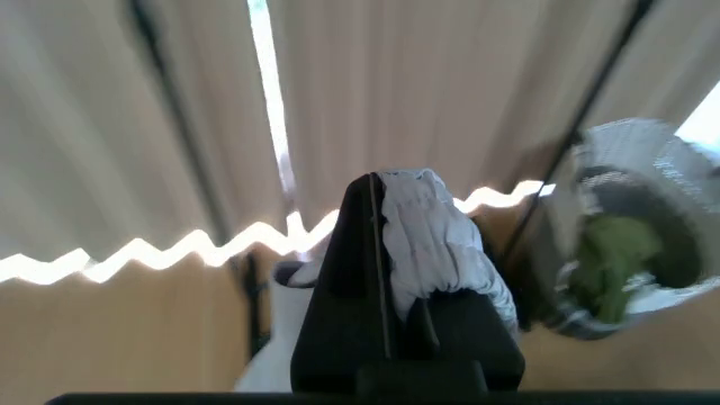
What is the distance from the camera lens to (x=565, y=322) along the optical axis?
902mm

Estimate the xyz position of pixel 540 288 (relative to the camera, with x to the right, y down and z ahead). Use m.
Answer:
(0.475, 0.223, 0.919)

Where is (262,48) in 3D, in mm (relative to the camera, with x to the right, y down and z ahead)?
(-181, -303, 728)

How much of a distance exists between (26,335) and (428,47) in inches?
49.68

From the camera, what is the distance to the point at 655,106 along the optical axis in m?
1.117

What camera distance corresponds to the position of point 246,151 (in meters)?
0.935

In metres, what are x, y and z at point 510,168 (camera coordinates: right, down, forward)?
(0.505, -0.105, 1.173)

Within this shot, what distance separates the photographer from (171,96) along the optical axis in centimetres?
50.1

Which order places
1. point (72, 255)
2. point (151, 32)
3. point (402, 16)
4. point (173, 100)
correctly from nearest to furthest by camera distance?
point (151, 32), point (173, 100), point (402, 16), point (72, 255)

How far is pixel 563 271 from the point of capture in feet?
2.244

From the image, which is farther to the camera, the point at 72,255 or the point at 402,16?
the point at 72,255

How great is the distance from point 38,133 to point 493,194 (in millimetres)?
1259

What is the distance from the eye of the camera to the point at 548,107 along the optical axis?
1.011 meters

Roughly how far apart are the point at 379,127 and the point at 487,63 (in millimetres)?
298

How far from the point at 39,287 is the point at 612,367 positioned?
63.22 inches

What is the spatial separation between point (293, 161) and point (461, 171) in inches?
20.50

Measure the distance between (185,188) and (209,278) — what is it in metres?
0.301

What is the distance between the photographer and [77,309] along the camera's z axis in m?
1.022

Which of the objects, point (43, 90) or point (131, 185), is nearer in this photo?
point (43, 90)

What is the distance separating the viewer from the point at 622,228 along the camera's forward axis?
62.2cm

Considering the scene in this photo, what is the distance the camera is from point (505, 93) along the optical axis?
93.6cm

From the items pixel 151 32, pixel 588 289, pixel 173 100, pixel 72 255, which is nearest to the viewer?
pixel 151 32

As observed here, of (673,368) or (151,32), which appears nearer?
(151,32)
